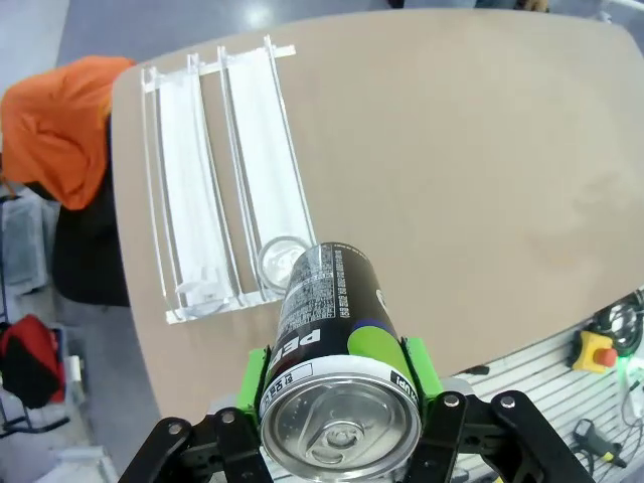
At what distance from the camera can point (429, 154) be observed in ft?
1.658

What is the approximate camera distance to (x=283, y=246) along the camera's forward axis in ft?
1.105

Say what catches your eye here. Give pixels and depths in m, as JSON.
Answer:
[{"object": "dispenser", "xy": [191, 216], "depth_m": 0.475}]

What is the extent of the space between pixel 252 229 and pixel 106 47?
1672 millimetres

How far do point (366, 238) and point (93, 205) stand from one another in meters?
0.859

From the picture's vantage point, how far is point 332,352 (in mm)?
108

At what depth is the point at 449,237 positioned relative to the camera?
0.496 m

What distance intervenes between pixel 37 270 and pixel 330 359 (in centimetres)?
163.5

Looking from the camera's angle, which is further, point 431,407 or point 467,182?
point 467,182

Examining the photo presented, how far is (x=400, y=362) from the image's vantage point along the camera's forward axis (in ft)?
0.374

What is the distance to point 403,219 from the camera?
49.4 centimetres

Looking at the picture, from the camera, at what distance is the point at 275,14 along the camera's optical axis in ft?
4.560

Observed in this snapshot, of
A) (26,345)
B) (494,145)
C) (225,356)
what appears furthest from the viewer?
(26,345)

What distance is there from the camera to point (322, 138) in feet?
1.636

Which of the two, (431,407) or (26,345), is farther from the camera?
(26,345)

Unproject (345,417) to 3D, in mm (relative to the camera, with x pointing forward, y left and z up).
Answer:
(105, -5, -48)

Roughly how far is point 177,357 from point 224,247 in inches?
6.61

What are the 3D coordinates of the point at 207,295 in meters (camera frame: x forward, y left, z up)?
(0.463, 0.161, -0.046)
